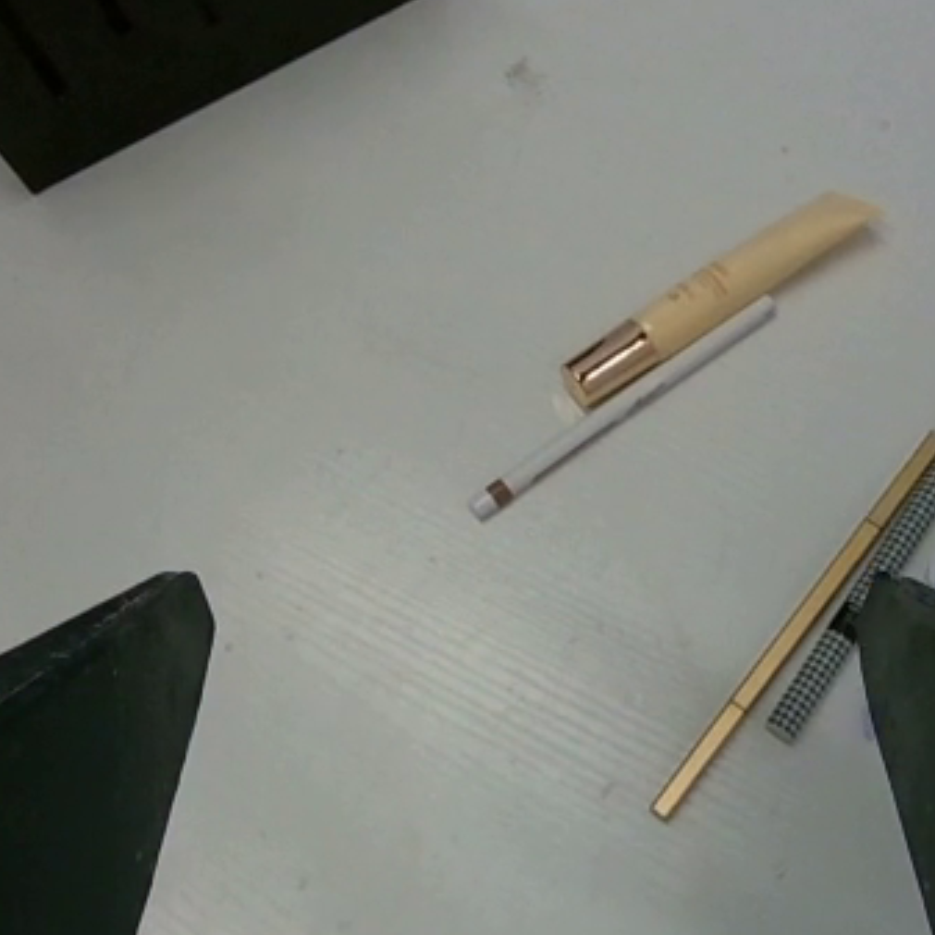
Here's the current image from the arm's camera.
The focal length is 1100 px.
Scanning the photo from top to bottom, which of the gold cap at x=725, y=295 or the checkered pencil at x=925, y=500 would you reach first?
The gold cap.
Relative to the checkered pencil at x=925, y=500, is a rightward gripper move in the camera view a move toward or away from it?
Toward.
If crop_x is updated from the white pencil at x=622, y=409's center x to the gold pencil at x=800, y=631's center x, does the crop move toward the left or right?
Right.
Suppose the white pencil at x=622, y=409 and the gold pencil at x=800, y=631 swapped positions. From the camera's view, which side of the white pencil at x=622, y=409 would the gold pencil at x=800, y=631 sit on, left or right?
Left.
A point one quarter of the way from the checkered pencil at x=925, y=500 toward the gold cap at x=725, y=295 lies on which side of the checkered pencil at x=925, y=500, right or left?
Left.
